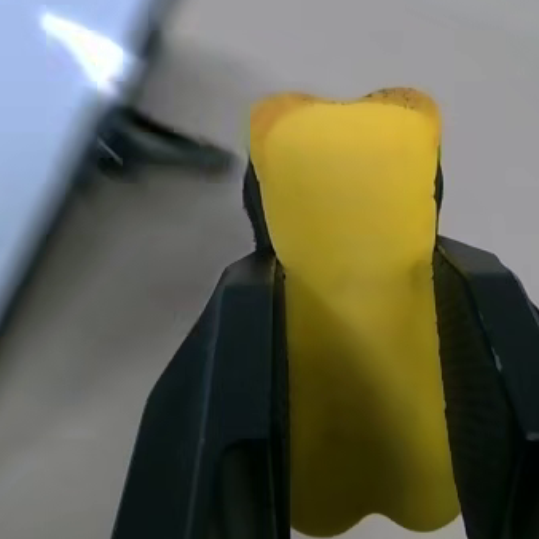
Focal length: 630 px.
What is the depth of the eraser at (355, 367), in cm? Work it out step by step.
True size ≈ 6.0 cm
Edges: (343, 103), (363, 517)
Size in the image = sqrt((363 - 343)^2 + (517 - 103)^2) = 414 px
Distance = focal length * true size / size in the image = 630 * 6.0 / 414 = 9.1 cm
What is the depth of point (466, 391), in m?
0.077
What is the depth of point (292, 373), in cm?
8.9
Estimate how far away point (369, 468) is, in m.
0.088
